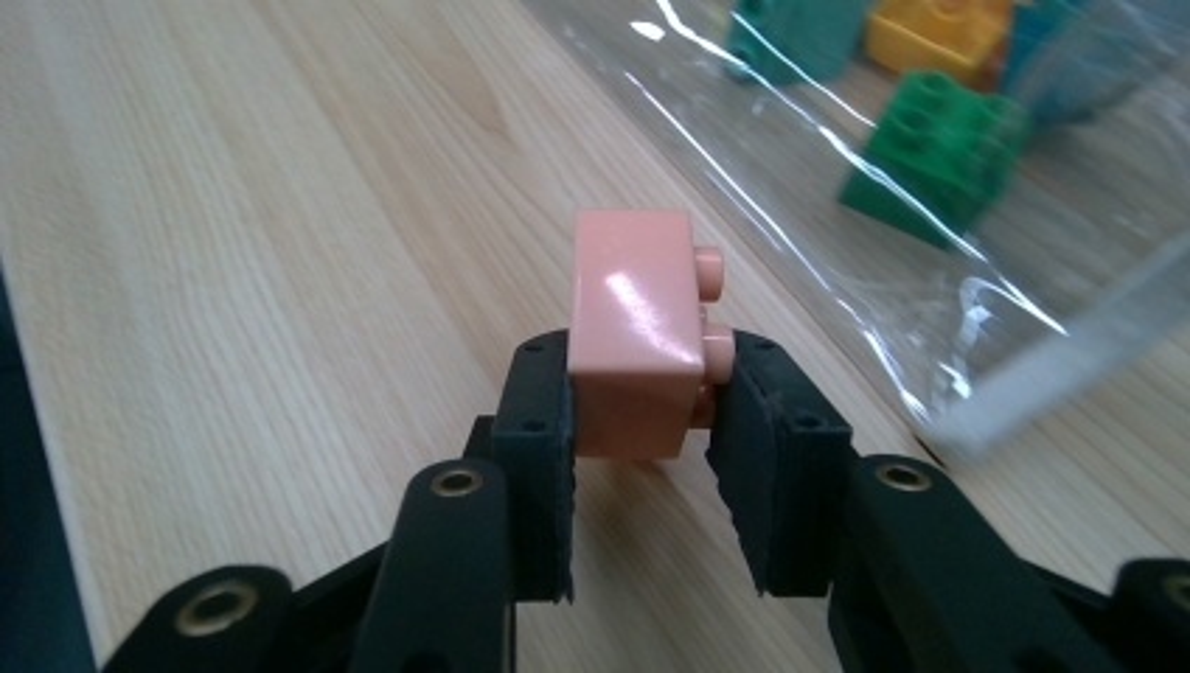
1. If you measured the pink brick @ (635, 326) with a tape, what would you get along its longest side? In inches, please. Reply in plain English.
I'd guess 1.5 in.
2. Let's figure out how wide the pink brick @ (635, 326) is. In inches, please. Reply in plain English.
0.9 in or so.
